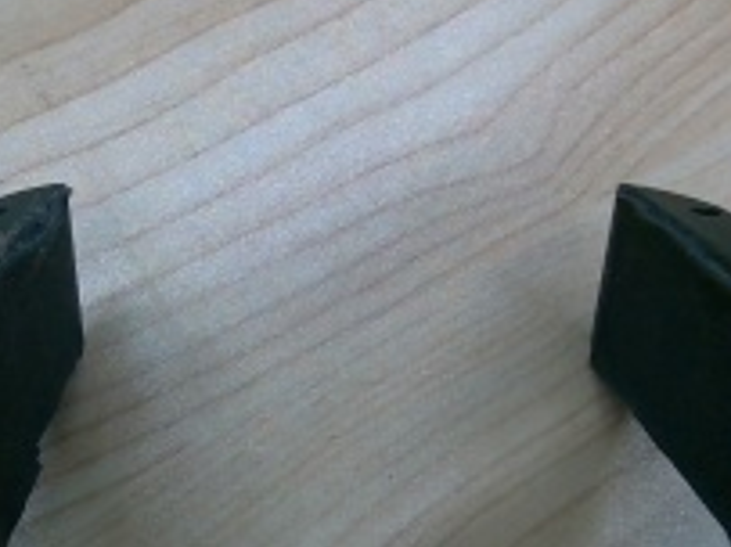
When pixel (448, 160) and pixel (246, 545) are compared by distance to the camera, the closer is pixel (246, 545).
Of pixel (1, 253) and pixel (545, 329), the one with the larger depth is pixel (545, 329).
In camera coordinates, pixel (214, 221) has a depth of 110 millimetres.
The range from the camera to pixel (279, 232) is 110 millimetres.
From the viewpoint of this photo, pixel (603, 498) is 100 millimetres away.
